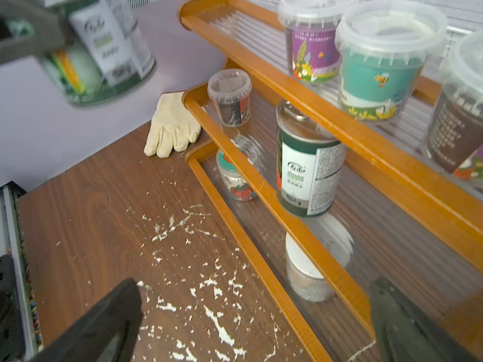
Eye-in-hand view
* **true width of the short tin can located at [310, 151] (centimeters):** 6.5
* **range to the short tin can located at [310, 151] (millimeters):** 221
